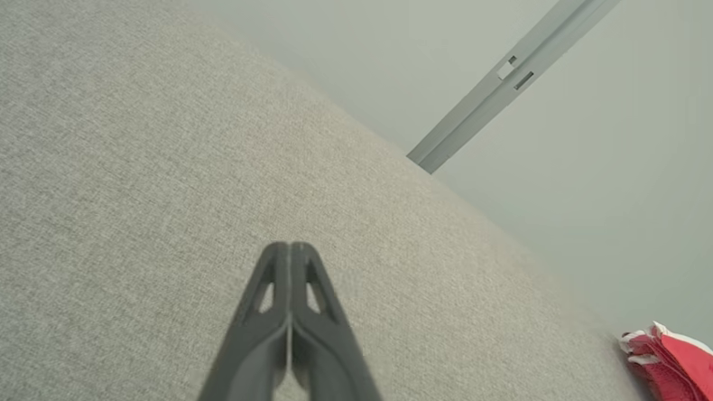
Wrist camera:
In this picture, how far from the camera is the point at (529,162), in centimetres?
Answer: 89.3 cm.
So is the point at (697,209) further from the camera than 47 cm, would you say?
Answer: Yes.
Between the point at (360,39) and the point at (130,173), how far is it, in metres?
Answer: 0.615 m.
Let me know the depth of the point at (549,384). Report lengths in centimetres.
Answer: 34.7 cm.
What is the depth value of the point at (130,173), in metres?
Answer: 0.207 m.
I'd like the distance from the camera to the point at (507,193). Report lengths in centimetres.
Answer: 92.8 cm.
